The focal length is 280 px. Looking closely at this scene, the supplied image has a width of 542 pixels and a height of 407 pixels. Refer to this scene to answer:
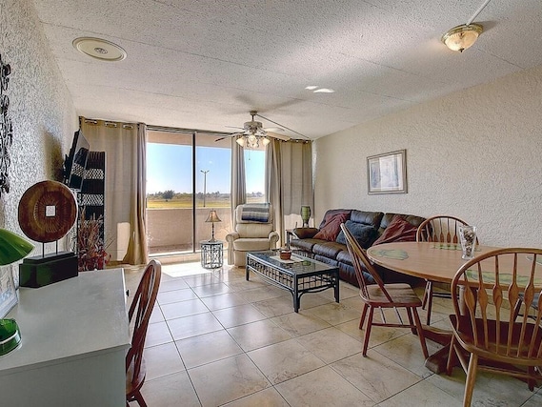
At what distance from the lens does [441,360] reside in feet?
6.52

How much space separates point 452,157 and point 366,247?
1.62 meters

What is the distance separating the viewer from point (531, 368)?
5.91 ft

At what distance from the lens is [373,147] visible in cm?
470

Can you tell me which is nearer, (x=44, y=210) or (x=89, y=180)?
(x=44, y=210)

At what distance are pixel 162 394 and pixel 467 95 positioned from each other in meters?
4.16

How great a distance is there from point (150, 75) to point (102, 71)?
17.7 inches

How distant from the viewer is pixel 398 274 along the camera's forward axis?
3.59 metres

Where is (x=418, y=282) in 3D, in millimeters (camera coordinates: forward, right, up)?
(3794, 1948, -1046)

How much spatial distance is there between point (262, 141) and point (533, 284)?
3300 mm

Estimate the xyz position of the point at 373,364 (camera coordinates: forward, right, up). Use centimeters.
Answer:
(204, 73, -115)

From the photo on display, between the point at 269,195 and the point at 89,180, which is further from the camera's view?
the point at 269,195

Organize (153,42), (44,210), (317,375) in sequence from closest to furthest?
(44,210), (317,375), (153,42)

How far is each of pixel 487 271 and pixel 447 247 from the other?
740 millimetres

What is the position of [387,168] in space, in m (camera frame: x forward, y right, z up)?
(4.45, 1.80, 0.55)

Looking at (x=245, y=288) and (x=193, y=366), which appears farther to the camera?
(x=245, y=288)

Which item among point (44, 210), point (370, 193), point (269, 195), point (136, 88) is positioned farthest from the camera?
point (269, 195)

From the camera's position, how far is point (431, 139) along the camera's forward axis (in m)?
3.80

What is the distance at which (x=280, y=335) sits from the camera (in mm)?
2476

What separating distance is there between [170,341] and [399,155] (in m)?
3.81

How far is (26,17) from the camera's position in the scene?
1714 mm

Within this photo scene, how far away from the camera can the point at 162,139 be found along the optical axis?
5.30m

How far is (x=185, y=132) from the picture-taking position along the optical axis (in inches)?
206
